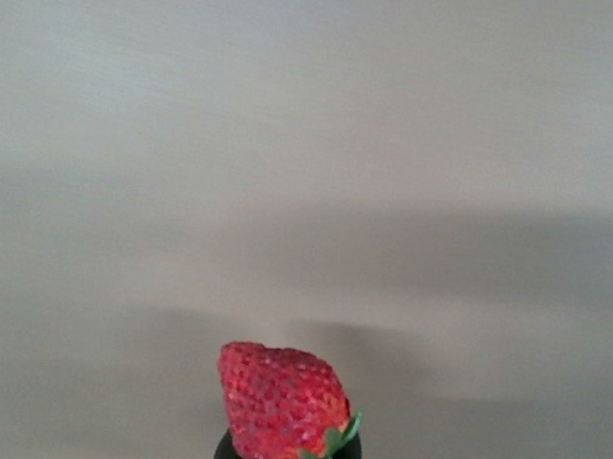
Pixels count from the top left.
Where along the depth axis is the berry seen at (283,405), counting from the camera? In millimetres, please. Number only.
134
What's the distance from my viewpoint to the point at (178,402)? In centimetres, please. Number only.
20.0
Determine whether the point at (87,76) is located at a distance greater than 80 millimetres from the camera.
yes
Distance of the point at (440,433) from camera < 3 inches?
no
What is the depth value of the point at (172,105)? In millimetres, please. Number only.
184
